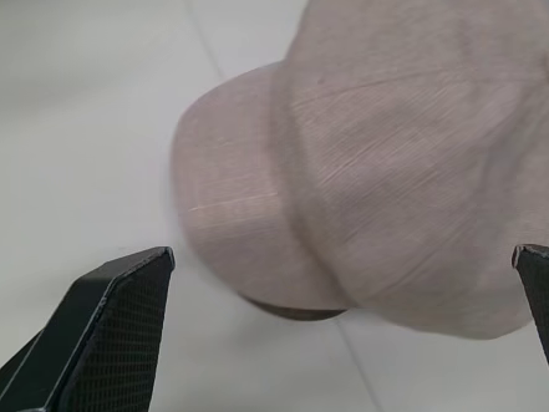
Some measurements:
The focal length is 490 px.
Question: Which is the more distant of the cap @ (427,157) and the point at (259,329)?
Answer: point at (259,329)

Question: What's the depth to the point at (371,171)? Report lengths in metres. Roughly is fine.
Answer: 0.17

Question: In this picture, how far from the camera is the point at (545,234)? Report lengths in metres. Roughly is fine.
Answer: 0.18

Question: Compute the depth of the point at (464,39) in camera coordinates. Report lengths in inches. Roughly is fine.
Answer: 7

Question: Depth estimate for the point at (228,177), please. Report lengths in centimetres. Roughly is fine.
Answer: 23

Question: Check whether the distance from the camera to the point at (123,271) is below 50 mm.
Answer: No

